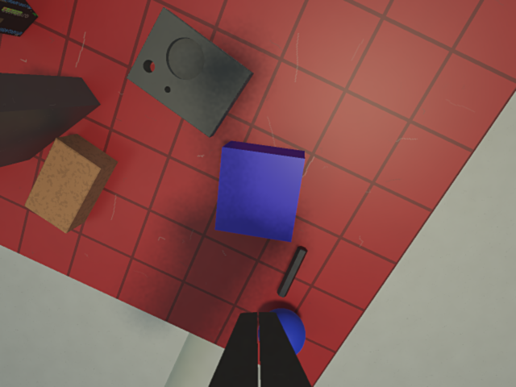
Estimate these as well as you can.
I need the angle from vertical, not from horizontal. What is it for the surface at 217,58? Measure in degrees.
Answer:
90
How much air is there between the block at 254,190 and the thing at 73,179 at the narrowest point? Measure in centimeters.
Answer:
9.1
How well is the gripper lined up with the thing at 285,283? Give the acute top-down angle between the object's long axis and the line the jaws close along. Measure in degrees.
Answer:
68
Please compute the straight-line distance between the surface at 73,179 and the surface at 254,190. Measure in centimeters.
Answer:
13.9
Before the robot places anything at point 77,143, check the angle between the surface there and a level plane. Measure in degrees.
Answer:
90
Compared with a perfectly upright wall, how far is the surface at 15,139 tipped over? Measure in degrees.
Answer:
0
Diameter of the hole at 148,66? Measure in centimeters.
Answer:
0.9
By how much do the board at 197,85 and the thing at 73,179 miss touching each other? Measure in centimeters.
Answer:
6.5
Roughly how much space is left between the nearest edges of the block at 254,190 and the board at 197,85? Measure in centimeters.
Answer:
1.3
